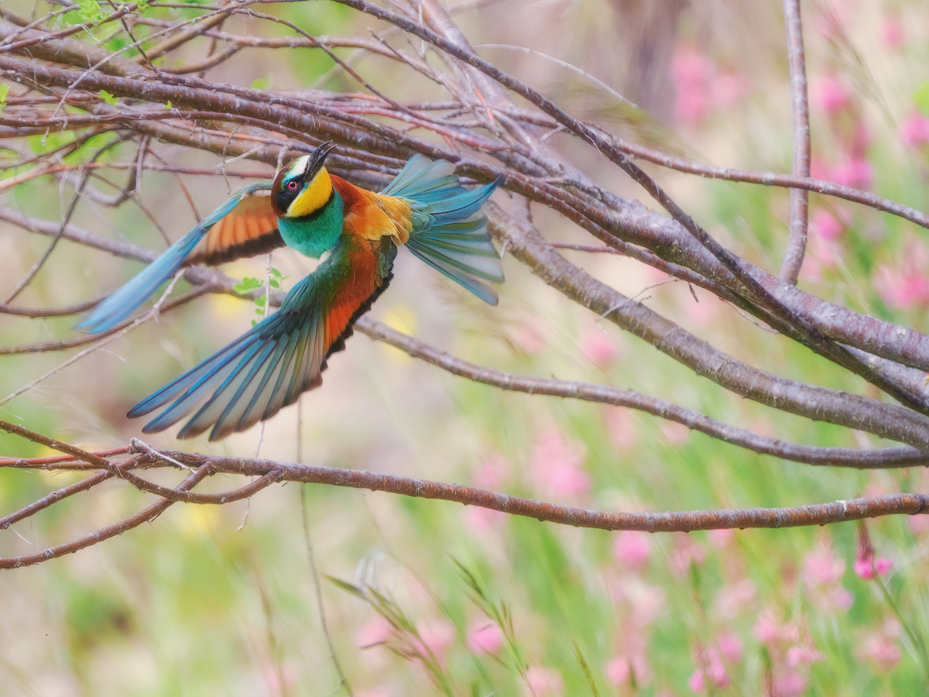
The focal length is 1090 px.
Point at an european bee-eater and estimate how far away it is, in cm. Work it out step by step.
Position in the image: (323, 292)
Edge pixels: (130, 410), (494, 184)
Apparent size = √((494 − 130)² + (410 − 184)²) = 428 px
Physical size ≈ 20.0 cm
Distance = focal length × physical size / apparent size = 1090 × 20.0 / 428 = 50.9 cm
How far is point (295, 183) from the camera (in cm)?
49.4
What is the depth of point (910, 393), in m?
0.43
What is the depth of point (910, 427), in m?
0.43
